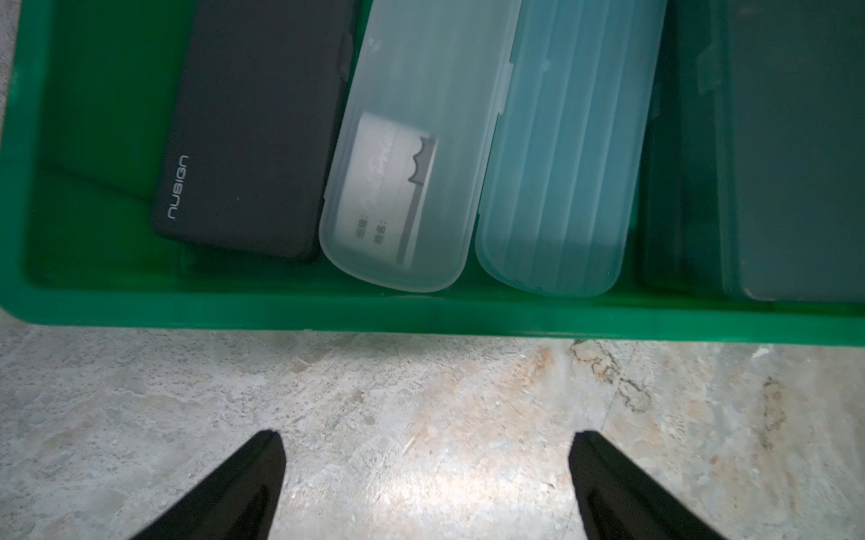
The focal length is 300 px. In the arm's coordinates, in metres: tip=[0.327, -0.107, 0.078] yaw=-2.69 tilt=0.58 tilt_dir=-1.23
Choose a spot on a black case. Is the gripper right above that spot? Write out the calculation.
Black case: at (262, 88)
Where the gripper would land: (419, 385)
Gap right in the image ≈ -0.073 m
Gap up in the image ≈ 0.133 m
Image right, in the arm's axes = (cos(yaw), sin(yaw)) = (cos(-2.69), sin(-2.69)) = (-0.900, -0.436)
Image up, in the arm's axes = (-sin(yaw), cos(yaw)) = (0.436, -0.900)
Move = gap right · image right + gap up · image up = -0.073 · (-0.900, -0.436) + 0.133 · (0.436, -0.900) = (0.124, -0.088) m
New position = tip + move = (0.327, -0.107) + (0.124, -0.088) = (0.451, -0.195) m
Distance to move = √(0.124² + (-0.088)²) = 0.152 m
Lined up (within 0.02 m)? 0.152 ≥ 0.02, so no
